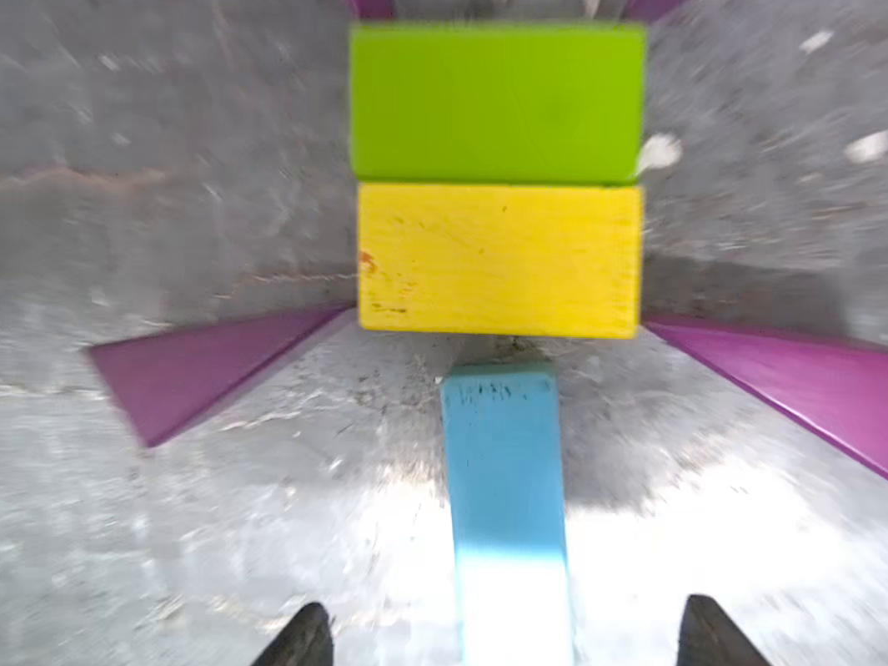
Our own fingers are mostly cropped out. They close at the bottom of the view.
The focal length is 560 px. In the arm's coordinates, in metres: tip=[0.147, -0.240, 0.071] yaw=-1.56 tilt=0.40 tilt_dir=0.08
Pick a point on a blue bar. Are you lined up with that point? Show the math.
Blue bar: pixel (510, 539)
Spot straight below the gripper: (508, 527)
Offset right in the image ≈ 0.001 m
Offset up in the image ≈ -0.003 m
Image right, in the arm's axes = (cos(yaw), sin(yaw)) = (cos(-1.56), sin(-1.56)) = (0.011, -1.000)
Image up, in the arm's axes = (-sin(yaw), cos(yaw)) = (1.000, 0.011)
Move = offset right · image right + offset up · image up = 0.001 · (0.011, -1.000) + (-0.003) · (1.000, 0.011) = (-0.003, -0.001) m
Target = tip + move = (0.147, -0.240) + (-0.003, -0.001) = (0.144, -0.241) m
Distance to move = √((-0.003)² + (-0.001)²) = 0.003 m
Lined up (within 0.02 m)? 0.003 < 0.02, so yes
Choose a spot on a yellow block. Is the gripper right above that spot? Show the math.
Yellow block: pixel (496, 256)
Spot straight below the gripper: (508, 527)
Offset right in the image ≈ -0.001 m
Offset up in the image ≈ 0.062 m
Image right, in the arm's axes = (cos(yaw), sin(yaw)) = (cos(-1.56), sin(-1.56)) = (0.011, -1.000)
Image up, in the arm's axes = (-sin(yaw), cos(yaw)) = (1.000, 0.011)
Move = offset right · image right + offset up · image up = -0.001 · (0.011, -1.000) + 0.062 · (1.000, 0.011) = (0.062, 0.002) m
Target = tip + move = (0.147, -0.240) + (0.062, 0.002) = (0.209, -0.238) m
Distance to move = √(0.062² + 0.002²) = 0.062 m
Lined up (within 0.02 m)? 0.062 ≥ 0.02, so no
